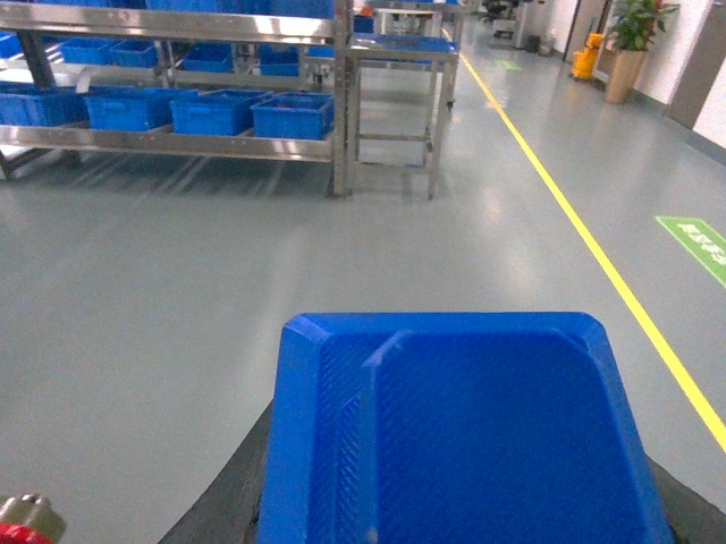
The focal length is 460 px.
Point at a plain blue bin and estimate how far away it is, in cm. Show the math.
Position in the image: (427, 427)
Endpoints: (271, 428), (635, 428)
Apparent size = 635 - 271 = 364 px
Actual size ~ 5.1 cm
Distance = focal length * actual size / apparent size = 460 * 5.1 / 364 = 6.4 cm
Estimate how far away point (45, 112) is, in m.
2.233
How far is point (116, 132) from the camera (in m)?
2.265
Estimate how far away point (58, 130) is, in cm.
226.5
